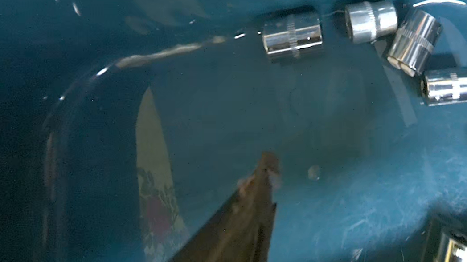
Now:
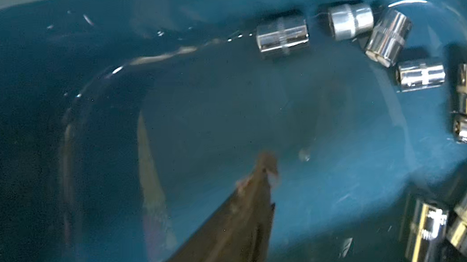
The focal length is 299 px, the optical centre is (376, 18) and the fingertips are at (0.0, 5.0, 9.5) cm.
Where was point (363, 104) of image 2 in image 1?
[383, 117]
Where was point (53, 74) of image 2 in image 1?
[32, 72]
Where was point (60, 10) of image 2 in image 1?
out of view
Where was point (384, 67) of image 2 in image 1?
[408, 76]
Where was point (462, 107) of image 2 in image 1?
out of view
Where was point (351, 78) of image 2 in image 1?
[369, 88]
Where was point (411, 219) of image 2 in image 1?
[434, 254]
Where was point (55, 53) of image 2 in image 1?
[37, 46]
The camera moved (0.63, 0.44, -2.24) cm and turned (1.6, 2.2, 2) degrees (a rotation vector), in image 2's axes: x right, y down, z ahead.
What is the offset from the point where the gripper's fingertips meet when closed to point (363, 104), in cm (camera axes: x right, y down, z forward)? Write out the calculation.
Match in image 1: (383, 117)
Lens distortion: small
Corrected for the turn = (383, 117) rotated by (-1.6, -2.2, -2) degrees = (375, 126)
Disparity in y = 126 - 104 = 22 px
Pixels from centre = 126 - 18 = 108 px
Depth = (focal length × move down - pixels from centre × move ahead) / disparity = (299 × 0.44 - 108 × (-2.24)) / 22 = (131.56 - (-241.92)) / 22 = 373.48 / 22 = 17.0 cm
Right of the camera ≈ -0.7 cm
Down from the camera ≈ 4.6 cm
From the fingertips = (right, down, depth) - fingertips = (-0.7, 4.6, 17.0) - (0.0, 5.0, 9.5) = (-0.7, -0.4, 7.5) cm
If I closed now, would that point be between the fingertips? no
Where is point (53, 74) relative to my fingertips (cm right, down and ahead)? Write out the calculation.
Match in image 1: (32, 72)
Lens distortion: small
Corrected for the turn = (32, 72) rotated by (-1.6, -2.2, -2) degrees = (4, 96)
Disparity in x = 4 - 53 = -49 px
Pixels from centre = 4 - 376 = -372 px
Depth = (focal length × move right - pixels from centre × move ahead) / disparity = (299 × 0.63 - (-372) × (-2.24)) / (-49) = (188.37 - 833.28) / (-49) = -644.91 / (-49) = 13.2 cm
Right of the camera ≈ -14.3 cm
Down from the camera ≈ 2.3 cm
From the fingertips = (right, down, depth) - fingertips = (-14.3, 2.3, 13.2) - (0.0, 5.0, 9.5) = (-14.3, -2.7, 3.7) cm
If I closed now, would that point be between the fingertips? no
